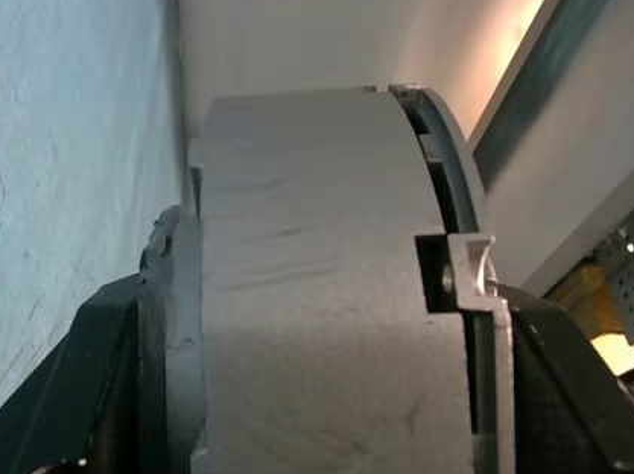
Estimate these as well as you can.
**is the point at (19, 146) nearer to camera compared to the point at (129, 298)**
No

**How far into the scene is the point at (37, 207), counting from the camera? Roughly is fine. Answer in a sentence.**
It's 240 mm away.

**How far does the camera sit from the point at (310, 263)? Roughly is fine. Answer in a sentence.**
The point at (310, 263) sits about 69 mm away.

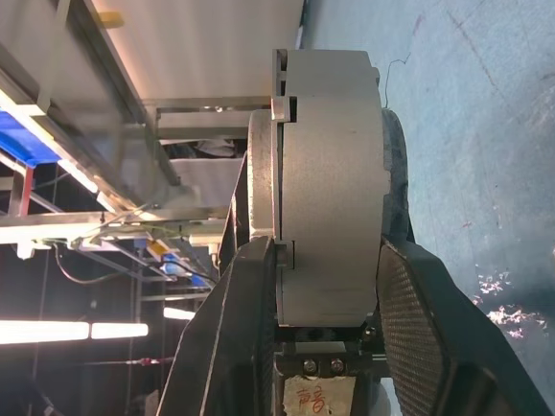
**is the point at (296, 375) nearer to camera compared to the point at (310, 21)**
Yes

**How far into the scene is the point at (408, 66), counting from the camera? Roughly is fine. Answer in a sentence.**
It's 267 mm away.

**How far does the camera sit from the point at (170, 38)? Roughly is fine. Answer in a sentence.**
The point at (170, 38) sits about 887 mm away.

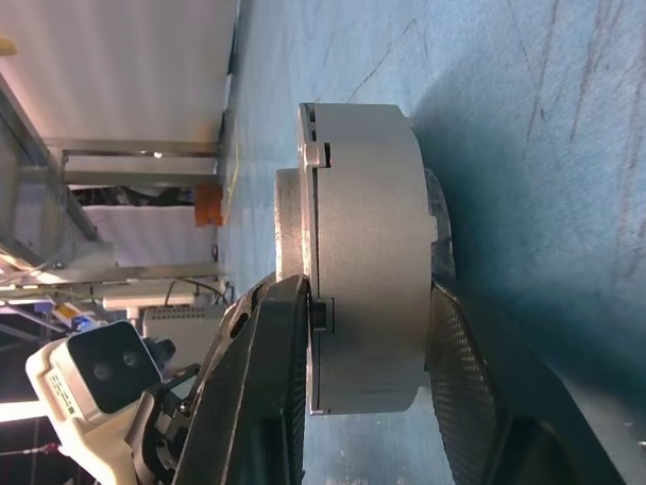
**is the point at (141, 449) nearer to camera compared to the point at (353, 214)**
No

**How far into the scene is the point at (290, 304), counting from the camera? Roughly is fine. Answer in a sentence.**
It's 79 mm away.

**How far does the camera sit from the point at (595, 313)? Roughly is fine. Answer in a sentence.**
The point at (595, 313) sits about 79 mm away.

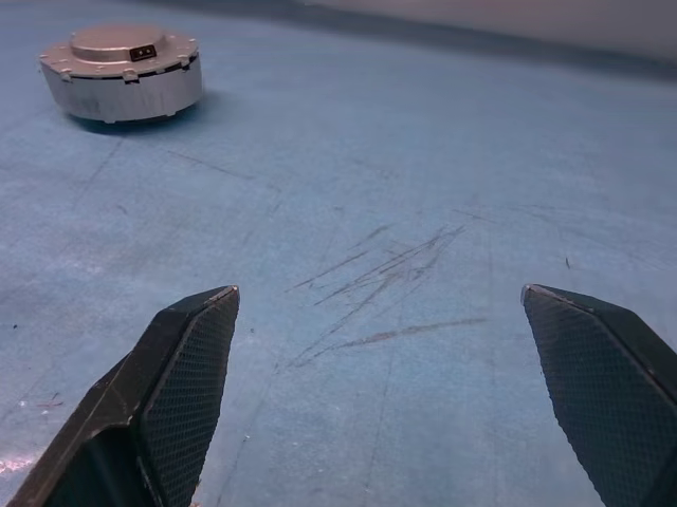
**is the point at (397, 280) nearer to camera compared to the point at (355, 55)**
Yes

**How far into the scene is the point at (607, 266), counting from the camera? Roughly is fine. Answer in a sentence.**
It's 191 mm away.

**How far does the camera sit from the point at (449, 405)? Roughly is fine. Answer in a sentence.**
The point at (449, 405) sits about 137 mm away.

